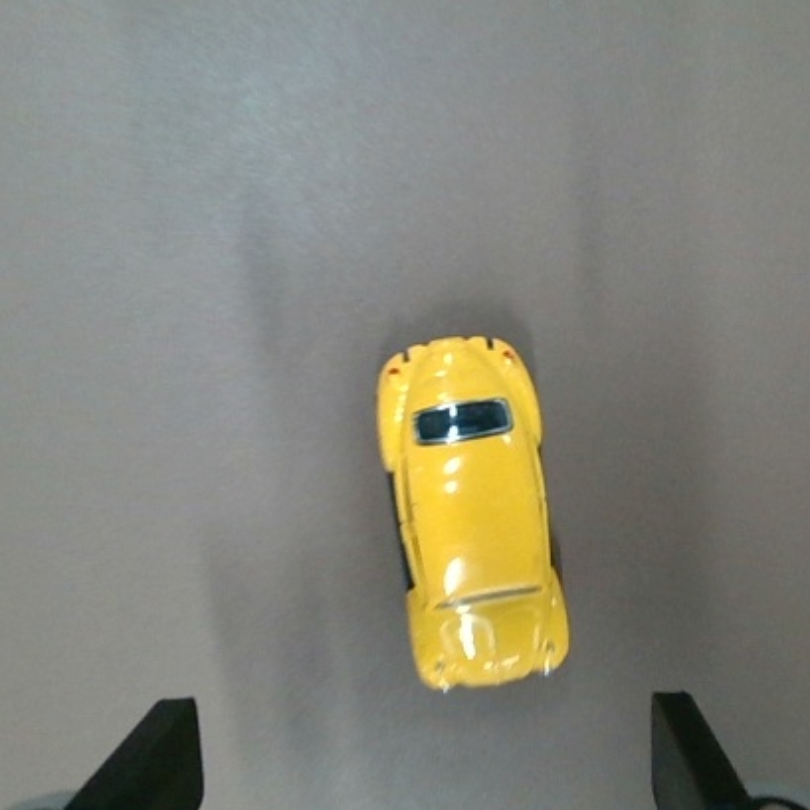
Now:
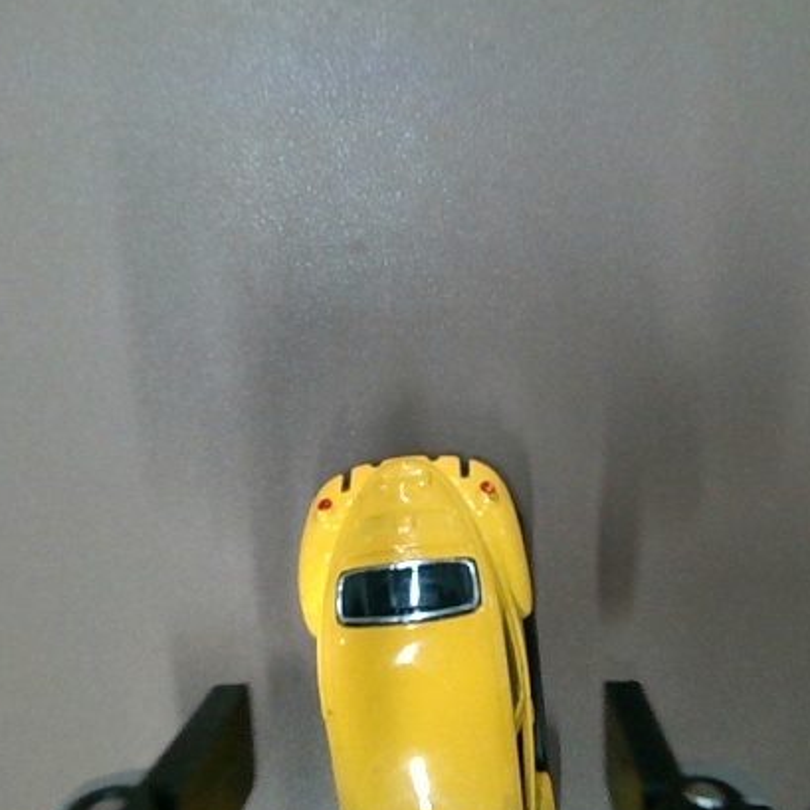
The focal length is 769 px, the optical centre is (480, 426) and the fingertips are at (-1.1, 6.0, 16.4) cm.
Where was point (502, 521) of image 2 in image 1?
[520, 378]
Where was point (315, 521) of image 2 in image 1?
[387, 382]
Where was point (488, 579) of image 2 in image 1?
[515, 412]
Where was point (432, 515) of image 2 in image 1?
[472, 372]
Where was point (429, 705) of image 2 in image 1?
[477, 498]
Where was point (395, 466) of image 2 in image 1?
[440, 344]
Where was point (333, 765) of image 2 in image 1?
[403, 554]
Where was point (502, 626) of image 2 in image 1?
[526, 443]
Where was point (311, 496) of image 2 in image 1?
[378, 370]
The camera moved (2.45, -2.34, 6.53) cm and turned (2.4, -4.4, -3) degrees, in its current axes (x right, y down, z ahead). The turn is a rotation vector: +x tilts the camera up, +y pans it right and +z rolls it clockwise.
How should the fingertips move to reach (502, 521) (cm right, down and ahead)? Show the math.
Same point in image 1: (520, 378)
Lens distortion: small
With the camera's turn undone = (520, 378) rotated by (-2.4, 4.4, 3) degrees = (581, 414)
Shift in y = 414 - 521 = -107 px
Pixels from centre = 414 - 426 = -12 px
Depth = (focal length * move down - pixels from centre * move ahead) / shift = (769 * (-2.34) - (-12) * 6.53) / (-107) = (-1799.46 - (-78.36)) / (-107) = -1721.1 / (-107) = 16.1 cm
Right of the camera = (x - centre x) * depth / focal length = (502 - 480) * 16.1 / 769 = 0.5 cm
Down from the camera = (y - centre y) * depth / focal length = (521 - 426) * 16.1 / 769 = 2.0 cm
Offset = (right, down, depth) - fingertips = (0.5, 2.0, 16.1) - (-1.1, 6.0, 16.4) = (1.6, -4.0, -0.3) cm
Between the fingers? no
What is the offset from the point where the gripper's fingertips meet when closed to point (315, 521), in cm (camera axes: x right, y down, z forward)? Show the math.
Same point in image 1: (387, 382)
Lens distortion: small
With the camera's turn undone = (387, 382) rotated by (-2.4, 4.4, 3) degrees = (448, 411)
Shift in x = 448 - 315 = 133 px
Pixels from centre = 448 - 480 = -32 px
Depth = (focal length * move right - pixels from centre * move ahead) / shift = (769 * 2.45 - (-32) * 6.53) / 133 = (1884.05 - (-208.96)) / 133 = 2093.01 / 133 = 15.7 cm
Right of the camera = (x - centre x) * depth / focal length = (315 - 480) * 15.7 / 769 = -3.4 cm
Down from the camera = (y - centre y) * depth / focal length = (521 - 426) * 15.7 / 769 = 1.9 cm
Offset = (right, down, depth) - fingertips = (-3.4, 1.9, 15.7) - (-1.1, 6.0, 16.4) = (-2.3, -4.1, -0.7) cm
Between the fingers? no
